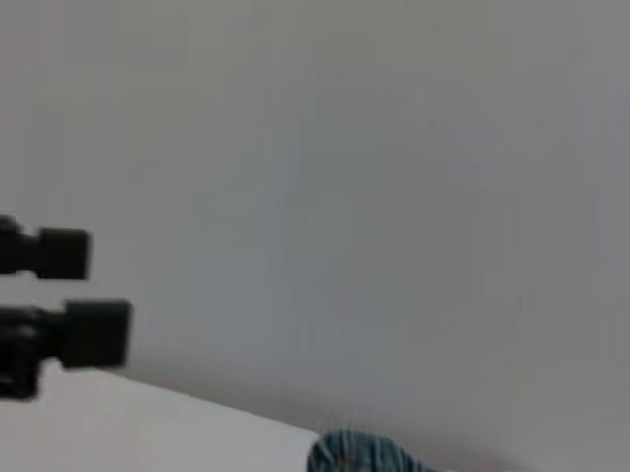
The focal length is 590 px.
Work out how far the surface at (x=173, y=101) is from the camera's viewpoint. Tell me briefly.
Roughly 17.2 inches.
Under 10 inches from the camera, the surface at (x=450, y=262)? True or false?
False.
What's the range from the camera to the surface at (x=333, y=165)? Tell me briefly.
Roughly 16.1 inches.
More than 7.9 inches between the camera and the surface at (x=63, y=440)? True or false?
True.
Report the point-to-point distance between the surface at (x=182, y=204) and the surface at (x=173, y=101). Tell me briefly.
approx 3.0 inches
In this picture, how far from the camera is the surface at (x=116, y=54)? Tell me briefly.
17.4 inches from the camera.
